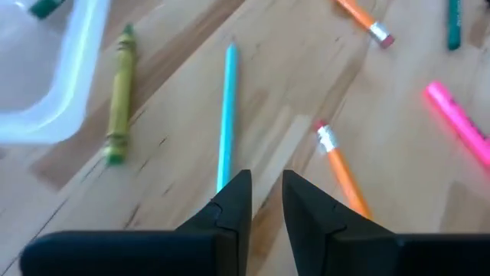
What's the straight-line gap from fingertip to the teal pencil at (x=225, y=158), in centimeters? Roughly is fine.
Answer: 4 centimeters.
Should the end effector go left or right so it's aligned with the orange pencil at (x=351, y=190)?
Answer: Right.
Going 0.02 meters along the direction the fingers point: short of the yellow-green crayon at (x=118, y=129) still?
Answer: Yep.
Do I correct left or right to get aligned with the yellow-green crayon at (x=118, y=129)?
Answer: Left.
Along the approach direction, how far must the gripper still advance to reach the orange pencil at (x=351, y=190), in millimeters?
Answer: 27 millimeters.
